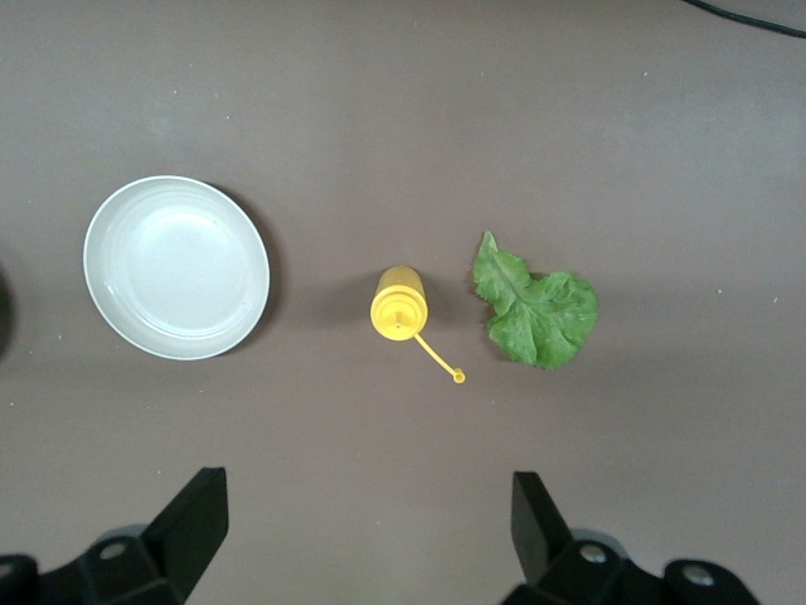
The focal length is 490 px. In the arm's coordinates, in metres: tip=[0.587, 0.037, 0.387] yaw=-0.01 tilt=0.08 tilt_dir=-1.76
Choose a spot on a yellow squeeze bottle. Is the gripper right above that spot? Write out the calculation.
Yellow squeeze bottle: pixel (398, 311)
Where the gripper would land: (393, 322)
Gap right in the picture ≈ 0.004 m
Gap up in the picture ≈ 0.008 m
Picture right, in the arm's axes = (cos(yaw), sin(yaw)) = (cos(-0.01), sin(-0.01)) = (1.000, -0.010)
Picture up, in the arm's axes = (-sin(yaw), cos(yaw)) = (0.010, 1.000)
Move = gap right × picture right + gap up × picture up = 0.004 × (1.000, -0.010) + 0.008 × (0.010, 1.000) = (0.004, 0.008) m
New position = tip + move = (0.587, 0.037) + (0.004, 0.008) = (0.591, 0.045) m
Length of the move = √(0.004² + 0.008²) = 0.009 m
Lined up (within 0.02 m)? 0.009 < 0.02, so yes
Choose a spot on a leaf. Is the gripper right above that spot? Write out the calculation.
Leaf: pixel (542, 324)
Where the gripper would land: (393, 322)
Gap right in the picture ≈ 0.160 m
Gap up in the picture ≈ -0.037 m
Picture right, in the arm's axes = (cos(yaw), sin(yaw)) = (cos(-0.01), sin(-0.01)) = (1.000, -0.010)
Picture up, in the arm's axes = (-sin(yaw), cos(yaw)) = (0.010, 1.000)
Move = gap right × picture right + gap up × picture up = 0.160 × (1.000, -0.010) + (-0.037) × (0.010, 1.000) = (0.160, -0.039) m
New position = tip + move = (0.587, 0.037) + (0.160, -0.039) = (0.747, -0.002) m
Length of the move = √(0.160² + (-0.039)²) = 0.165 m
Lined up (within 0.02 m)? 0.165 ≥ 0.02, so no
